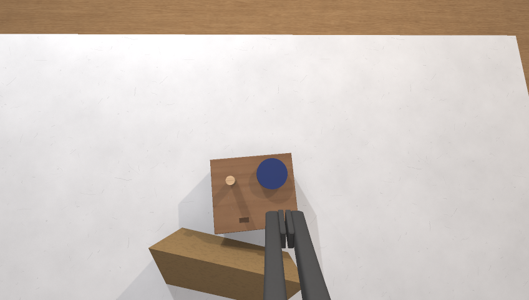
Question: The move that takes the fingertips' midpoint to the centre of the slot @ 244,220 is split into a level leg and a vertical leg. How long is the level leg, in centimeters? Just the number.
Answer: 3

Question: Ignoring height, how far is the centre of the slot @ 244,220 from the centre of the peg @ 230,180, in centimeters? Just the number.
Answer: 4

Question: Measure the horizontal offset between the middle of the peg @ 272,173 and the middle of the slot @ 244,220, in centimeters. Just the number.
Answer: 6

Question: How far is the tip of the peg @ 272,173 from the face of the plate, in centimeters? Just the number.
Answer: 1

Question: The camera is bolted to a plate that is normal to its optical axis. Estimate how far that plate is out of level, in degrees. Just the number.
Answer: 10

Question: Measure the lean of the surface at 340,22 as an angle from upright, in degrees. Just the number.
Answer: 90

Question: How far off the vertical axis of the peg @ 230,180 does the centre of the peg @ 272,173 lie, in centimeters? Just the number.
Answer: 4

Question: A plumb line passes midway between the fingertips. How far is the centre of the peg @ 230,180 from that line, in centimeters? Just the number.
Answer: 4

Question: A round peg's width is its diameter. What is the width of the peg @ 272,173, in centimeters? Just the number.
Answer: 3

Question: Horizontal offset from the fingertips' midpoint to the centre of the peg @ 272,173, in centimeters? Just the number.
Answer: 3

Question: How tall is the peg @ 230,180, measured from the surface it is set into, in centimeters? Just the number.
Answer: 4

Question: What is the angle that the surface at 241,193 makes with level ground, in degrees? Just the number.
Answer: 0

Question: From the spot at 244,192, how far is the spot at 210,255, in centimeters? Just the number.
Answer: 7

